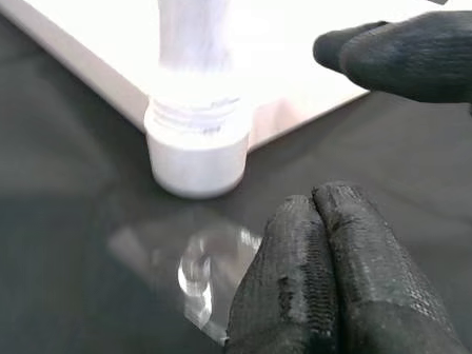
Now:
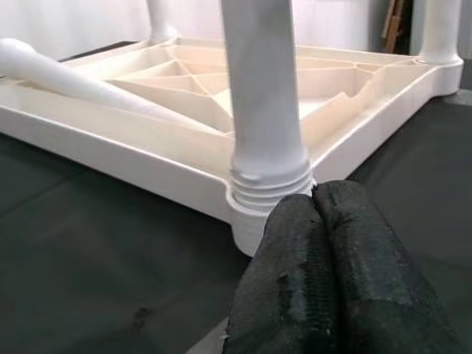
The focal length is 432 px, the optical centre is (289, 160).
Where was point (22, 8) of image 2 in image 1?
out of view
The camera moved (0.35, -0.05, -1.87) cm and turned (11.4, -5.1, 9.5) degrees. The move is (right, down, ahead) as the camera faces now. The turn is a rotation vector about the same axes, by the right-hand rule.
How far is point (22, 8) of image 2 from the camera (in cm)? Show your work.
In image 1: out of view, so can't triangulate
Estimated depth ≈ 66.0 cm
